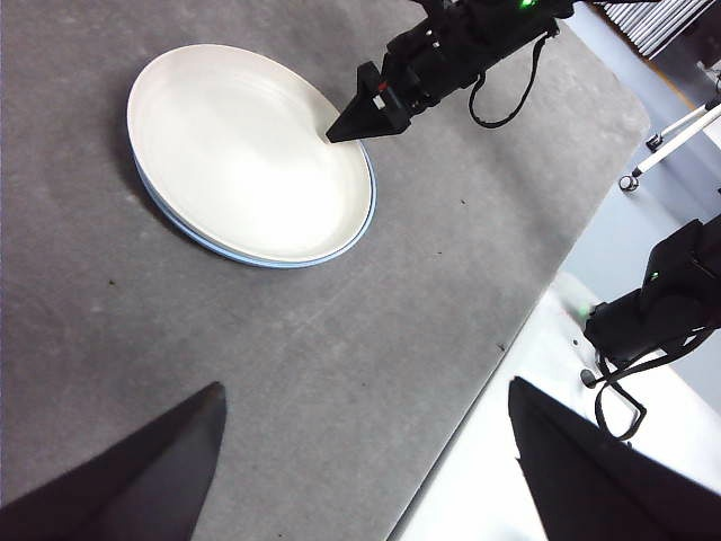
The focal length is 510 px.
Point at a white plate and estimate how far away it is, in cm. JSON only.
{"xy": [243, 147], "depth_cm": 44.1}
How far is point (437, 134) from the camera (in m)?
0.580
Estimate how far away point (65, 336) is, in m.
0.315
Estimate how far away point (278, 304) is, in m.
0.394
